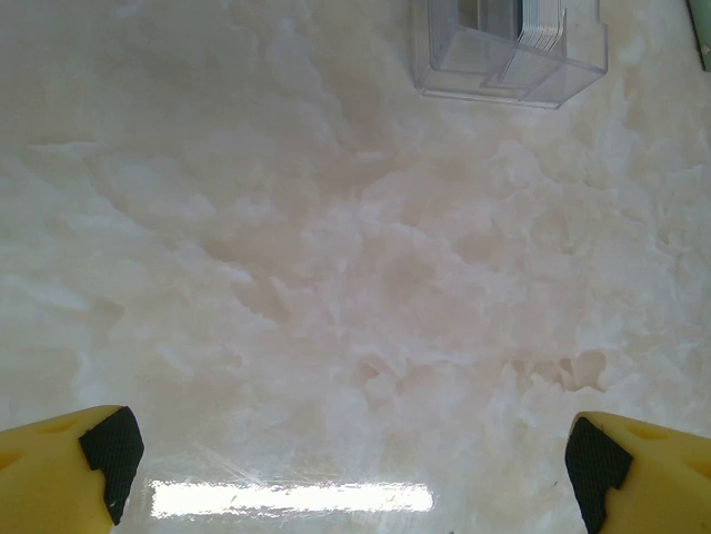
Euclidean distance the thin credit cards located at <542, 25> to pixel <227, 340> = 185 mm.
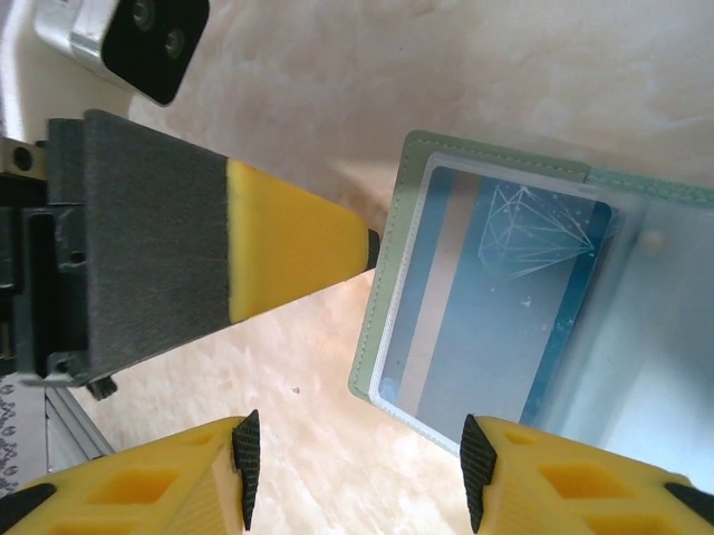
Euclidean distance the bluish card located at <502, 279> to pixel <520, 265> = 7 mm.
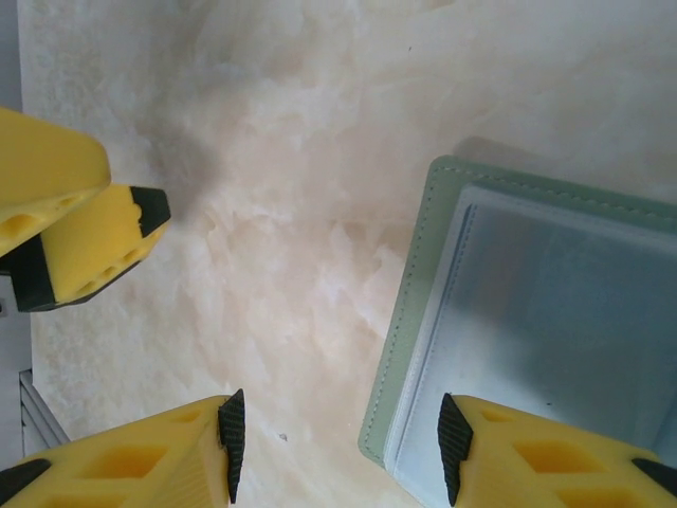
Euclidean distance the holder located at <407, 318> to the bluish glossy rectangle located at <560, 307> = 45 mm.
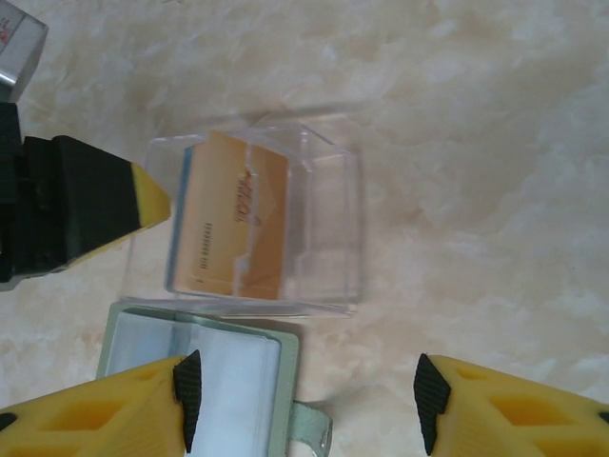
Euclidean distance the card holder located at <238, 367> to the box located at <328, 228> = 105 mm.
